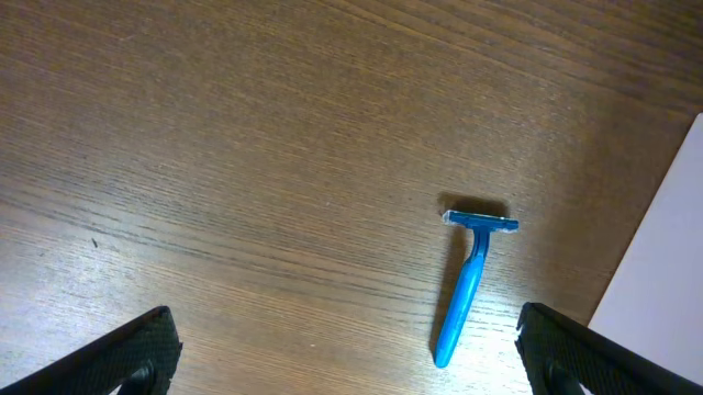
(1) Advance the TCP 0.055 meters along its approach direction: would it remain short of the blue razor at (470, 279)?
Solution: Yes.
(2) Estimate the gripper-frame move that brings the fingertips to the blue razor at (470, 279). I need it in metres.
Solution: Right: 0.071 meters; down: 0.064 meters; forward: 0.099 meters.
